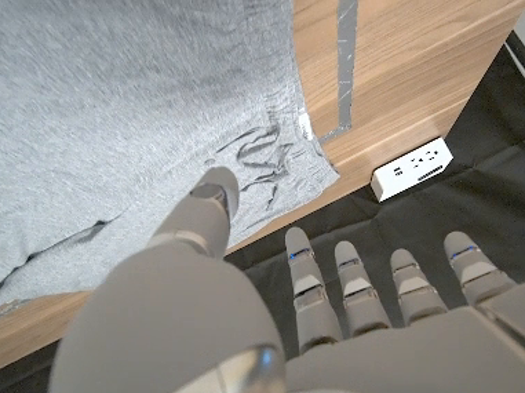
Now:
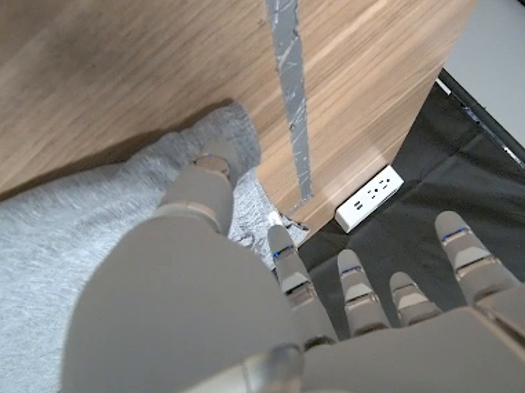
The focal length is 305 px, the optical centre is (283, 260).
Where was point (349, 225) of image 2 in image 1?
[383, 192]
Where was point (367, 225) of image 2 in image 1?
[403, 199]
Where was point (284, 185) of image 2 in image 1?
[321, 88]
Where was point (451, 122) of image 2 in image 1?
[522, 109]
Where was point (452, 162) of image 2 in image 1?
[512, 152]
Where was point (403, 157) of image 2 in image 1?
[457, 136]
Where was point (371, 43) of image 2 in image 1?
out of view
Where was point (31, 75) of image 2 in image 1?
out of view
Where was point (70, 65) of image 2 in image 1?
out of view
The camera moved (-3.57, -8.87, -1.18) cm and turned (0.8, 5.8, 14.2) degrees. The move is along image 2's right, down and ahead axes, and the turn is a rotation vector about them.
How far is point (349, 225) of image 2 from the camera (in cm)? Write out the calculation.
Same point in image 1: (383, 192)
Lens distortion: small, but non-square pixels can throw off triangulation
Depth ~ 63.7 cm
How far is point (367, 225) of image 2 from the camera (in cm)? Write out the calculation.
Same point in image 1: (403, 199)
Lens distortion: small, but non-square pixels can throw off triangulation
Depth ~ 69.0 cm
